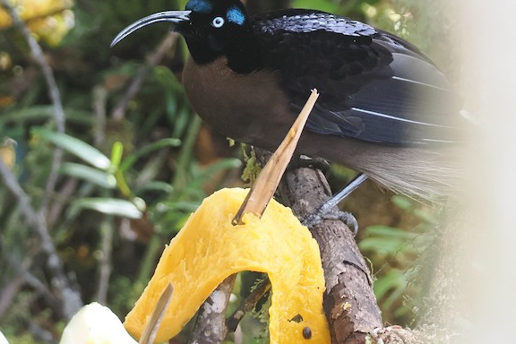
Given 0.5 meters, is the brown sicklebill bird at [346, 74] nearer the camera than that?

No.

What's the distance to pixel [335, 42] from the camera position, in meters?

Pixel [335, 42] sits about 0.832 meters away.

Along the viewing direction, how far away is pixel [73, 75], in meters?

It's roughly 1.314 meters from the lens.

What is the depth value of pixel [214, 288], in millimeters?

683 millimeters.

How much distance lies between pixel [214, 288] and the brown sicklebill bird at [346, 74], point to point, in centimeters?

It's about 18.3 centimeters.

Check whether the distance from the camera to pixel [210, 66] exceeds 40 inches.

No.

